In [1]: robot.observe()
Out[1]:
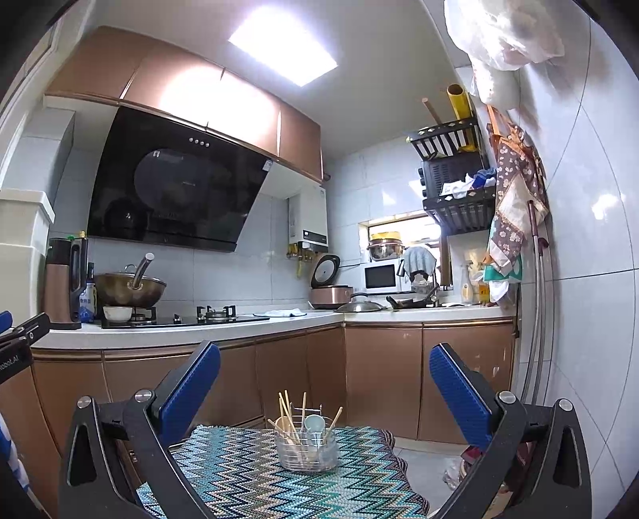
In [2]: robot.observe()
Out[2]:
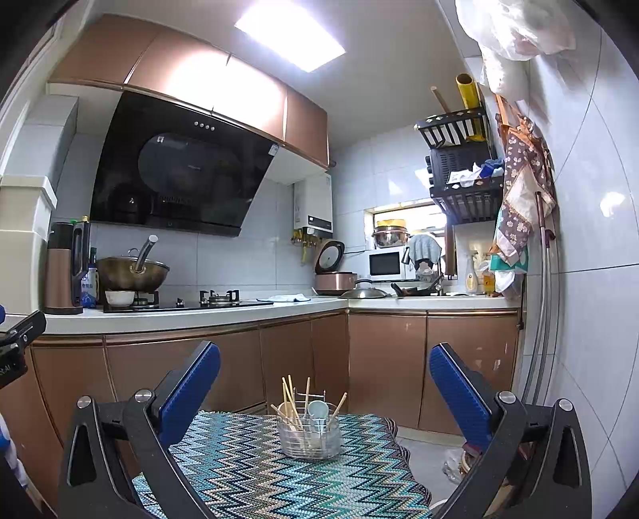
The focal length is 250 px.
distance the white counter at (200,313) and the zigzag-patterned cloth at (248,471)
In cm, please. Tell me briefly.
Best guess: 48.5 centimetres.

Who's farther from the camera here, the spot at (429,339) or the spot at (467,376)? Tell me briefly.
The spot at (429,339) is more distant.

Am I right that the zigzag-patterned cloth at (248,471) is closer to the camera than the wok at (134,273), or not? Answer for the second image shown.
yes

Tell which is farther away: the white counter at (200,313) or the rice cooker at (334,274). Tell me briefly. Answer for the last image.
The rice cooker is the farther one.

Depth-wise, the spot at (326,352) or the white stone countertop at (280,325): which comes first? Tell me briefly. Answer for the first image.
Should be the white stone countertop at (280,325).

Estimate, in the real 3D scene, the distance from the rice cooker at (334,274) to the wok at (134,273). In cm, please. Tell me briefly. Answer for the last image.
The distance is about 132.4 centimetres.

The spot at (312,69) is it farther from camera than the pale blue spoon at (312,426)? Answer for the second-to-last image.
yes

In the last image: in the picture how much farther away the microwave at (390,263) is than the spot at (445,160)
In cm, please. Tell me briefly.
Depth difference is 65.4 centimetres.

